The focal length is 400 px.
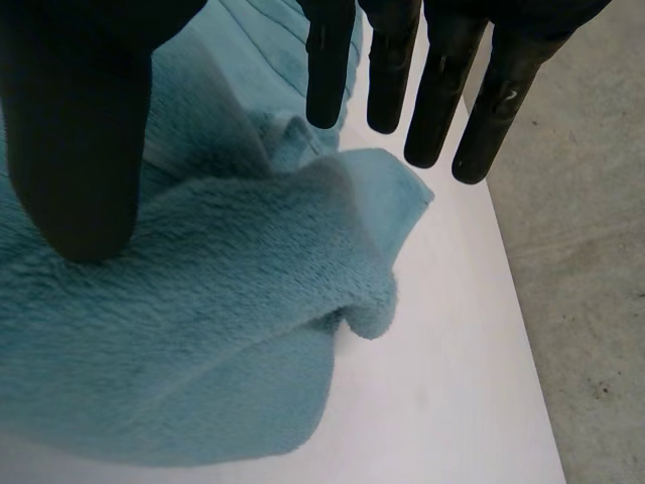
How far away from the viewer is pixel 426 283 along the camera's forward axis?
401 mm

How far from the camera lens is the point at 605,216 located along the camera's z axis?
566mm

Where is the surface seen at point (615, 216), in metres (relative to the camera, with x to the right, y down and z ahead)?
(0.420, -0.032, 0.558)

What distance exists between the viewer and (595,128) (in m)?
0.599

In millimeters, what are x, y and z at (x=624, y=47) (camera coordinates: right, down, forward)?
(460, -288, 594)

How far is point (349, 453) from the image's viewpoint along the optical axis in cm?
25.3

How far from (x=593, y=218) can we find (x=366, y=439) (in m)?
0.509

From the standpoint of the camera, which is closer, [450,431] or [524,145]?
[450,431]

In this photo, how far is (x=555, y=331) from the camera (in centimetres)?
57.8

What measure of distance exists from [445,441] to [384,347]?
10.6 cm

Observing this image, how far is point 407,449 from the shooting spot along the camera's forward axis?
29.6 cm

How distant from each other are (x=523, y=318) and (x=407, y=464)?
1.344ft

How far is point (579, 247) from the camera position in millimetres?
580

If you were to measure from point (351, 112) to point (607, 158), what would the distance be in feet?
1.414

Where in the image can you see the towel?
(202,334)

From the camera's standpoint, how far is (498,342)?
50.0cm

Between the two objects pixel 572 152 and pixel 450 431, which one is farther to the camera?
pixel 572 152

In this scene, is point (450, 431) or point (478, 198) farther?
point (478, 198)
